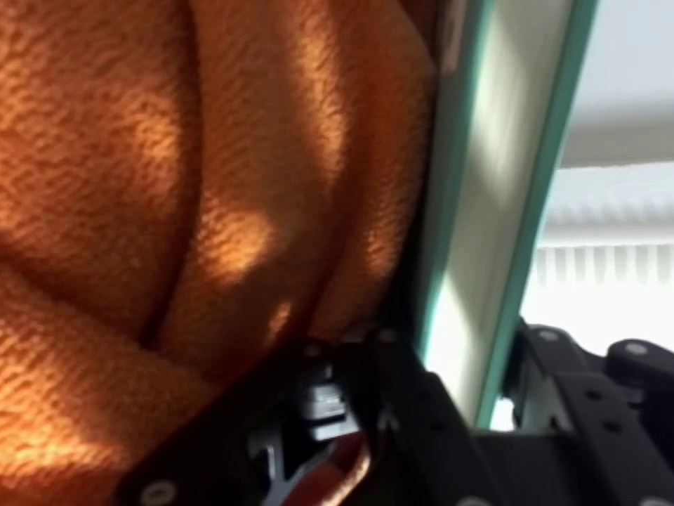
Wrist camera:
i need the depth for the spot at pixel (541,348)
4.8 inches
does the spot at pixel (312,408) exceed 2 inches in distance from the camera
Return a boolean.
true
Distance of the spot at pixel (541,348) relative to the spot at pixel (328,452)?
2.2 inches
From the camera, how far is the spot at pixel (187,296)?
4.5 inches
What's the distance from my viewpoint to the spot at pixel (315,356)?
4.6 inches
Work out how far the spot at pixel (361,122) is from the camera's viewpoint.
4.7 inches
